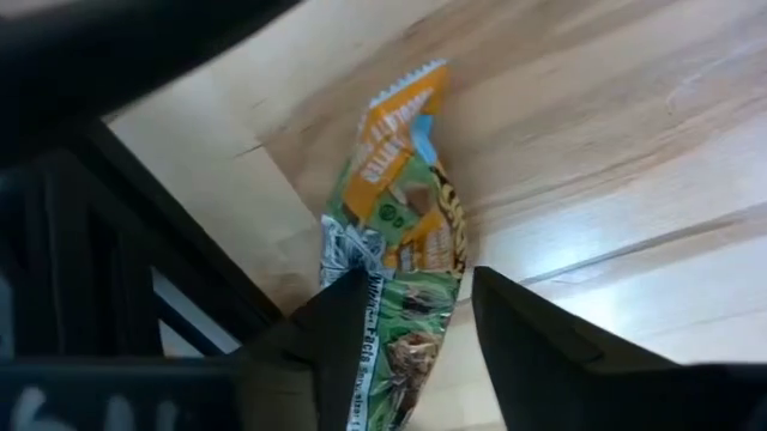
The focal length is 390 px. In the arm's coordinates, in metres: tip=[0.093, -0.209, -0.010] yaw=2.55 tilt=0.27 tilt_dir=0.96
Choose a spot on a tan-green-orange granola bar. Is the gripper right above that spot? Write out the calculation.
Tan-green-orange granola bar: pixel (402, 228)
Spot straight below the gripper: (422, 287)
Gap right in the image ≈ -0.006 m
Gap up in the image ≈ 0.029 m
Image right, in the arm's axes = (cos(yaw), sin(yaw)) = (cos(2.55), sin(2.55)) = (-0.830, 0.558)
Image up, in the arm's axes = (-sin(yaw), cos(yaw)) = (-0.558, -0.830)
Move = gap right × image right + gap up × image up = -0.006 × (-0.830, 0.558) + 0.029 × (-0.558, -0.830) = (-0.011, -0.027) m
New position = tip + move = (0.093, -0.209) + (-0.011, -0.027) = (0.082, -0.236) m
Distance to move = √((-0.011)² + (-0.027)²) = 0.029 m
Lined up (within 0.02 m)? 0.029 ≥ 0.02, so no
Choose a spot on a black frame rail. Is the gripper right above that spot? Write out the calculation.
Black frame rail: pixel (145, 240)
Spot straight below the gripper: (422, 287)
Gap right in the image ≈ -0.069 m
Gap up in the image ≈ 0.021 m
Image right, in the arm's axes = (cos(yaw), sin(yaw)) = (cos(2.55), sin(2.55)) = (-0.830, 0.558)
Image up, in the arm's axes = (-sin(yaw), cos(yaw)) = (-0.558, -0.830)
Move = gap right × image right + gap up × image up = -0.069 × (-0.830, 0.558) + 0.021 × (-0.558, -0.830) = (0.046, -0.056) m
New position = tip + move = (0.093, -0.209) + (0.046, -0.056) = (0.139, -0.265) m
Distance to move = √(0.046² + (-0.056)²) = 0.072 m
Lined up (within 0.02 m)? 0.072 ≥ 0.02, so no
